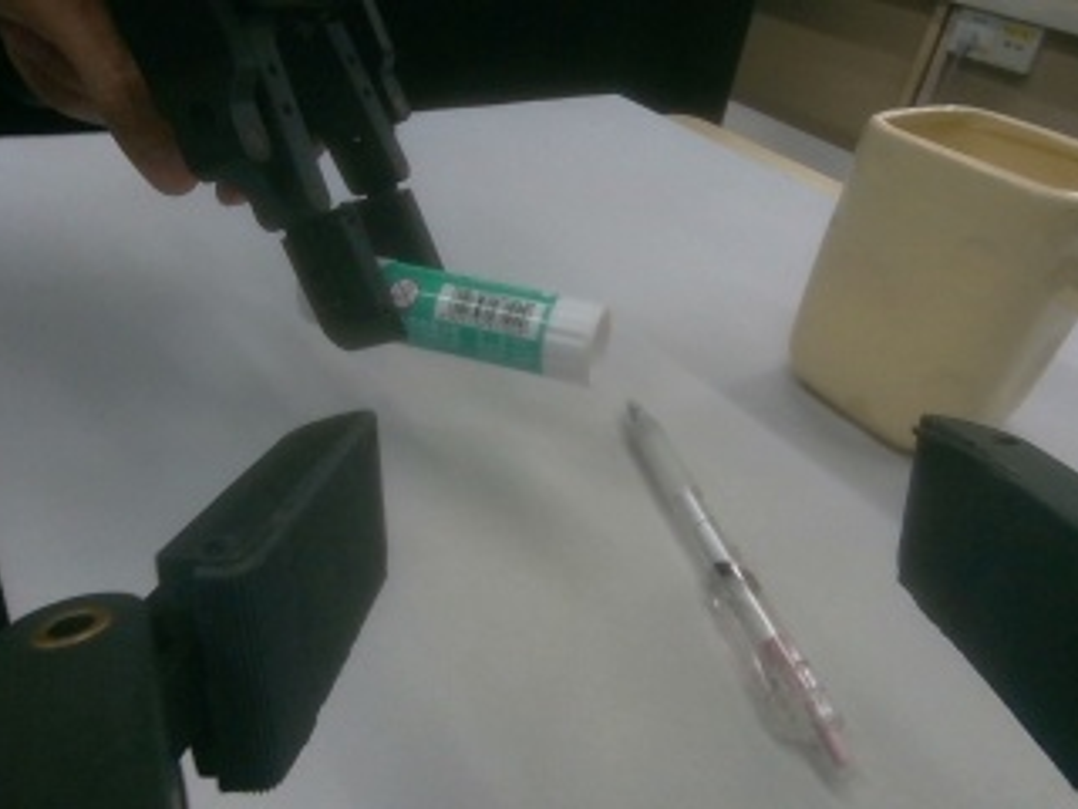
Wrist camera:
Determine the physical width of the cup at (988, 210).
9.5 cm
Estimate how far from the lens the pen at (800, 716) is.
19.5 cm
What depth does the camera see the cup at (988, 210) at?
23.1 cm
